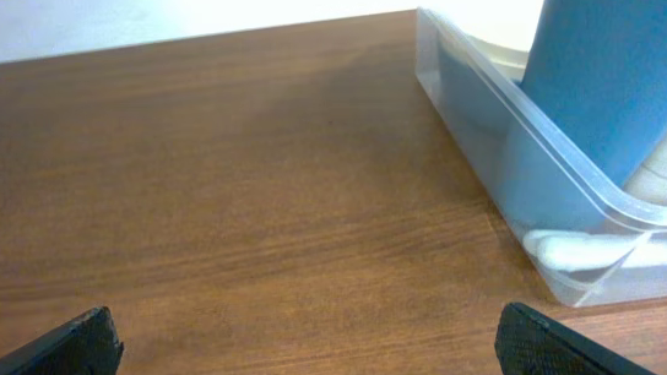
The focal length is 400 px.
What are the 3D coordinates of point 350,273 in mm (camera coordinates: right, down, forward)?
(11, 59, 271)

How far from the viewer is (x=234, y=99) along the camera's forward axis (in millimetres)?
433

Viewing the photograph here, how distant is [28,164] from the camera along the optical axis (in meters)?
0.368

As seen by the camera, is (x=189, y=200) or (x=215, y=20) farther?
(x=215, y=20)

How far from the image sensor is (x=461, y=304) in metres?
0.253

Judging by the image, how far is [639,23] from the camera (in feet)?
0.585

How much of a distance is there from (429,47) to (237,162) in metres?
0.207

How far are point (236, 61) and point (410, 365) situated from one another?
1.345ft

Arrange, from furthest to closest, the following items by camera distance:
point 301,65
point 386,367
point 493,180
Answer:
1. point 301,65
2. point 493,180
3. point 386,367

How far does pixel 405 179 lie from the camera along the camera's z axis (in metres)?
0.334

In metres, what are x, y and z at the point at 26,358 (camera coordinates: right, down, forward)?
(-0.054, 0.030, 0.066)

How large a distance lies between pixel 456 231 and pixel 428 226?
0.020 meters

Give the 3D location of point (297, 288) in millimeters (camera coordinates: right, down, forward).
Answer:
(-24, 67, 264)

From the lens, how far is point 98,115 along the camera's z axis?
42.4cm

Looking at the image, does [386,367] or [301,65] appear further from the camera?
[301,65]

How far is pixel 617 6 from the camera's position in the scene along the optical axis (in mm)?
180

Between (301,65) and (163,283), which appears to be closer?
(163,283)

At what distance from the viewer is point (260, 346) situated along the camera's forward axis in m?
0.237

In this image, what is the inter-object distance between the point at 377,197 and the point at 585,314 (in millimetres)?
154

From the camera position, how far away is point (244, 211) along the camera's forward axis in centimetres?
31.6

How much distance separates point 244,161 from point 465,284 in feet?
0.692

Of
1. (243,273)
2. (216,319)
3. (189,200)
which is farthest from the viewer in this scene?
(189,200)

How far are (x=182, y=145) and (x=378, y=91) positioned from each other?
0.212 meters
